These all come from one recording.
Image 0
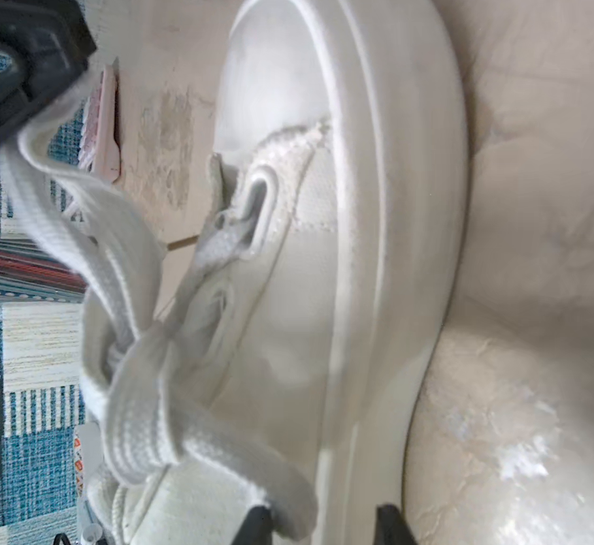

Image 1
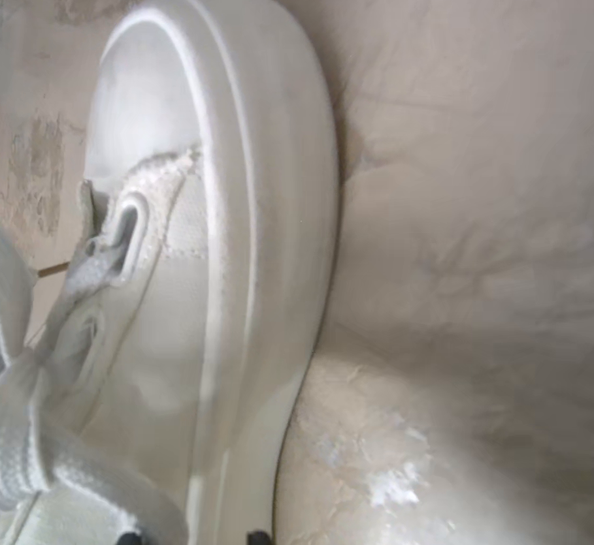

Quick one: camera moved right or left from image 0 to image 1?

right

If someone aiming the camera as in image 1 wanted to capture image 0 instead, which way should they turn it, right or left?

left

